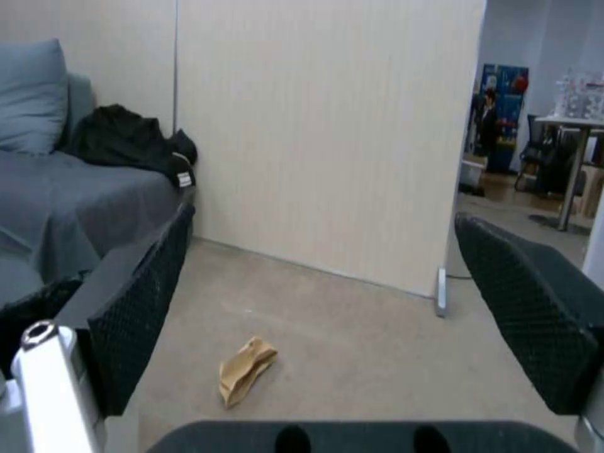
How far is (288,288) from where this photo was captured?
126.1cm

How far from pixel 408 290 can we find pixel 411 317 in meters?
0.184

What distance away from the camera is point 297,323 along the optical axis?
1.066m

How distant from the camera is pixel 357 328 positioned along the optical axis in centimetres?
108.1

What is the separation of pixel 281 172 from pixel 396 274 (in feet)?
2.048

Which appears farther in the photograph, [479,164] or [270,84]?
[479,164]

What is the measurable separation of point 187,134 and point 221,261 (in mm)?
507

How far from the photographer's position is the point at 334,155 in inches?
53.45

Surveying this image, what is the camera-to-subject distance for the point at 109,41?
1512 mm

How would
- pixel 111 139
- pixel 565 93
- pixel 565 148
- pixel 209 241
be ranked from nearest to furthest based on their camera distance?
pixel 111 139 → pixel 209 241 → pixel 565 93 → pixel 565 148

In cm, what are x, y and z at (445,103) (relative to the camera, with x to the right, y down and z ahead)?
(56.9, -37.3, 122.3)

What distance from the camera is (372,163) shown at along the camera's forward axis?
1325mm

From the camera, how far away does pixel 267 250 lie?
4.935 ft

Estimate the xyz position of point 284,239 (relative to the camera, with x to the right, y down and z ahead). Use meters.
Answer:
(-0.088, 0.041, 1.473)

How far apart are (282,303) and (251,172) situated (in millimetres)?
535

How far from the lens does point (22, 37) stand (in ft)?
5.321

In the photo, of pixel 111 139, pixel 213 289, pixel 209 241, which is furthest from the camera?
pixel 209 241

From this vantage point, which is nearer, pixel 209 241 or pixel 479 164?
pixel 209 241

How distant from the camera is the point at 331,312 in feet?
3.779

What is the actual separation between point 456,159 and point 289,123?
711 mm

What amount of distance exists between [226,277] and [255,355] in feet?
1.654

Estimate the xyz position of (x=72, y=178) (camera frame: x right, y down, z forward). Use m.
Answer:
(-0.758, -0.121, 1.001)

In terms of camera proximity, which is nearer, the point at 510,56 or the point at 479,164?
the point at 479,164
